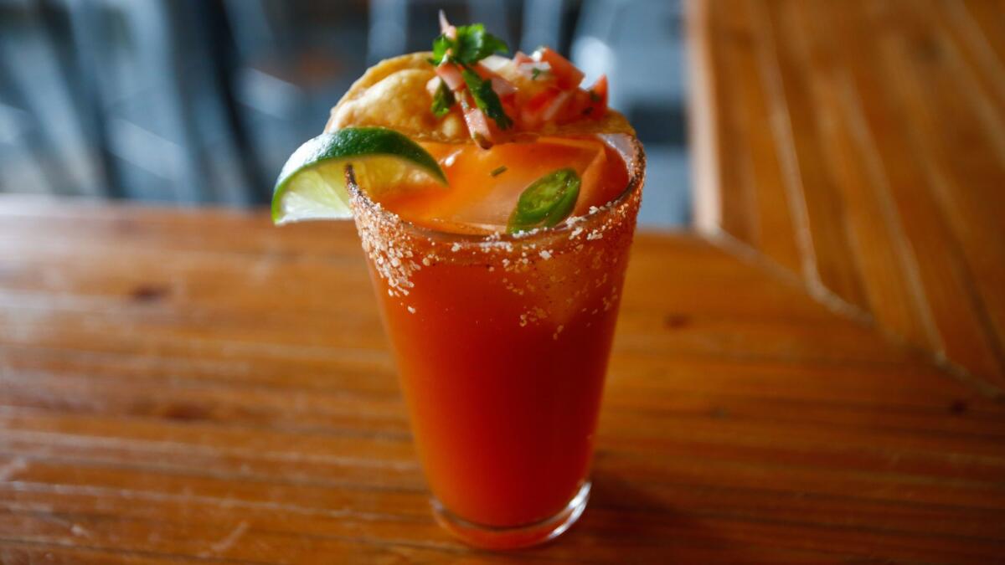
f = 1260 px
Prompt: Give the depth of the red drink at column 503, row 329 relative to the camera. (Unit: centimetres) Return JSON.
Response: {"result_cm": 39.8}

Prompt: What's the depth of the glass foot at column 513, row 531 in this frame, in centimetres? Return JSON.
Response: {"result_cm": 45.6}

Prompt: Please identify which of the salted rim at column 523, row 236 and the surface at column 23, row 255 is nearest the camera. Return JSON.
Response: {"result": "salted rim at column 523, row 236"}

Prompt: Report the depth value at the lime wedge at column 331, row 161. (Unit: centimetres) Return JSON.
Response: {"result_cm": 37.6}

